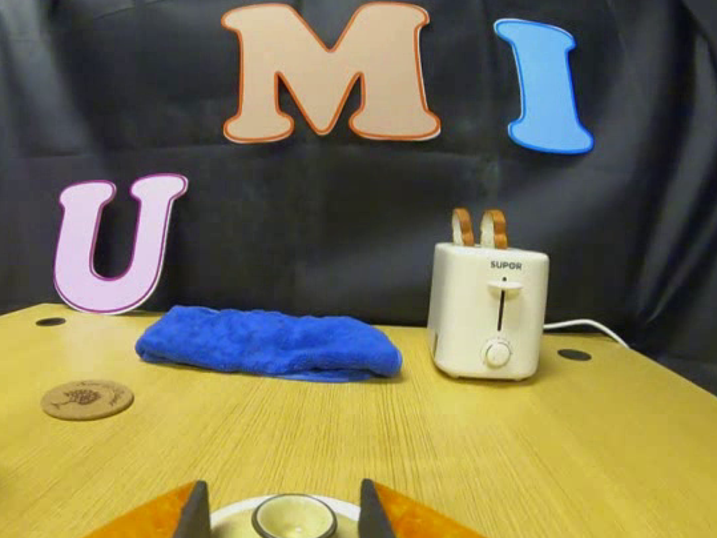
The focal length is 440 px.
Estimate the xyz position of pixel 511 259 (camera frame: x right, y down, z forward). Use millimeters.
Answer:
(181, -16, 480)

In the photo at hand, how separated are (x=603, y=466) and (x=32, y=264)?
1.04 m

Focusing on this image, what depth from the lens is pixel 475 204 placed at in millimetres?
733

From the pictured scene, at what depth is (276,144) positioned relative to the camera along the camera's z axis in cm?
71.7

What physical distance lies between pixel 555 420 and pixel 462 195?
0.47 meters

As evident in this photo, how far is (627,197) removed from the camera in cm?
70.4

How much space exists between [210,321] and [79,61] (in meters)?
0.74

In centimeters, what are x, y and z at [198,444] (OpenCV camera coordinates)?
(-12.6, 16.1, 29.9)

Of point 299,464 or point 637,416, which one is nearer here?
point 299,464

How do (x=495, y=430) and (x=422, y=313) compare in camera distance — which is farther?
(x=422, y=313)

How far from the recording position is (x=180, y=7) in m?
0.66

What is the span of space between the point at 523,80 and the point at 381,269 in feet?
1.64

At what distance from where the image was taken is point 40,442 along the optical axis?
24.6cm

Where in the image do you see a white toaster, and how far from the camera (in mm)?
(492, 302), 485 mm

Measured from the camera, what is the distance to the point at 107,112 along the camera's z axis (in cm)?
70.7

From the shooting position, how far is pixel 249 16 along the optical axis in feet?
2.12

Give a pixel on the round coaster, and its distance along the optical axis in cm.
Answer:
(87, 400), 33.9 cm

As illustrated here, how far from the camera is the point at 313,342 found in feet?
1.73

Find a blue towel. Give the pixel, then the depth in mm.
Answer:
(269,344), 521 mm

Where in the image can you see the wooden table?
(631, 457)

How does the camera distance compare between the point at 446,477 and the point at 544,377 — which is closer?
the point at 446,477
